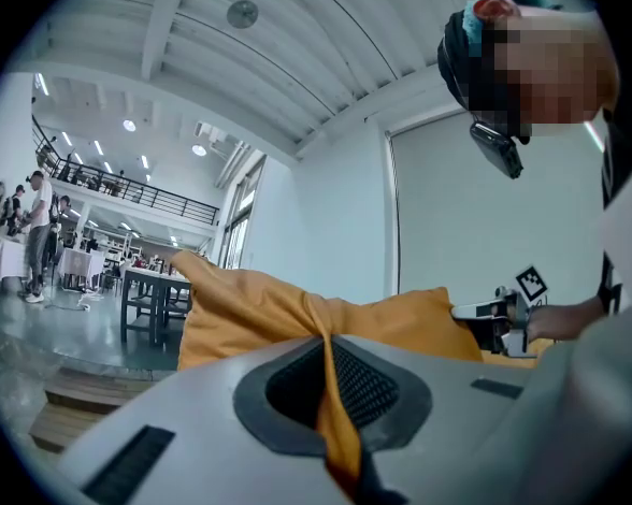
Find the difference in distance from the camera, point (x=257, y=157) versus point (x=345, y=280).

3.52 m.

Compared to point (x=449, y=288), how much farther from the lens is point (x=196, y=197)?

4.86 m.

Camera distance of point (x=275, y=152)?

1.75 m.

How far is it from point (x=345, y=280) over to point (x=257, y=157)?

5.21 m.

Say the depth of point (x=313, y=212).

1.49 m.

